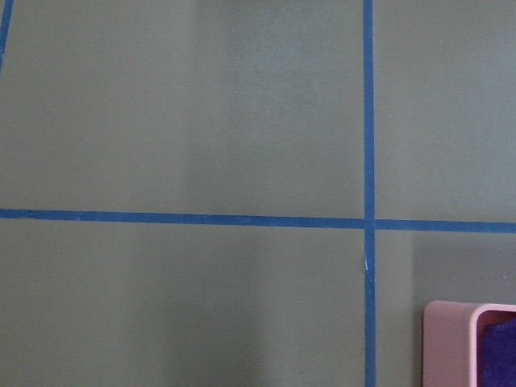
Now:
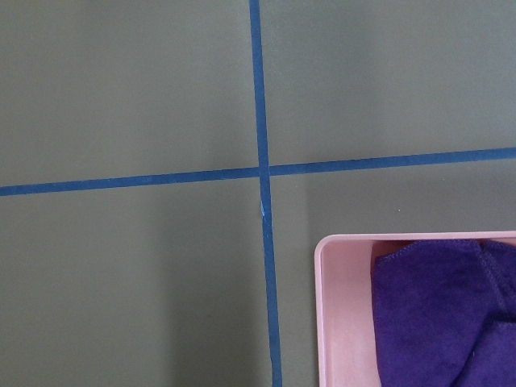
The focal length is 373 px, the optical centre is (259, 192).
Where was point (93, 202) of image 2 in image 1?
[184, 238]
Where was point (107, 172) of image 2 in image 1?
[203, 208]
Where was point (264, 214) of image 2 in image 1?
[367, 267]
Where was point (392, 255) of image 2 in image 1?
[504, 325]
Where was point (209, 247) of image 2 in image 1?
[306, 298]
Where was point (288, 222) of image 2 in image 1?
[391, 279]
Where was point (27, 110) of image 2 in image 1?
[123, 134]
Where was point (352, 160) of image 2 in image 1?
[460, 221]
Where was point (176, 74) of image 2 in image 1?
[284, 116]
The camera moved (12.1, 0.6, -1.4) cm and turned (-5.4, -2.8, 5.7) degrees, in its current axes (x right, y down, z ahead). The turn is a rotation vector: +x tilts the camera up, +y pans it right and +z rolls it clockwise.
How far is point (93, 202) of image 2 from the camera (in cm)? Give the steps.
In image 1: (184, 238)
Lens distortion: small
Without the rotation = (184, 238) rotated by (5.4, 2.8, -5.7) degrees = (206, 209)
Shift in x = 206 - 93 = 113 px
Pixels from centre = 206 - 259 = -53 px
Depth = (focal length * move right - pixels from centre * move ahead) / shift = (373 * 12.1 - (-53) * (-1.4)) / 113 = (4513.3 - 74.2) / 113 = 4439.1 / 113 = 39.3 cm
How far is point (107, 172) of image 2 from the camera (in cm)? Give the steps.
In image 1: (203, 208)
Lens distortion: small
Without the rotation = (203, 208) rotated by (5.4, 2.8, -5.7) degrees = (222, 177)
Shift in x = 222 - 107 = 115 px
Pixels from centre = 222 - 259 = -37 px
Depth = (focal length * move right - pixels from centre * move ahead) / shift = (373 * 12.1 - (-37) * (-1.4)) / 115 = (4513.3 - 51.8) / 115 = 4461.5 / 115 = 38.8 cm
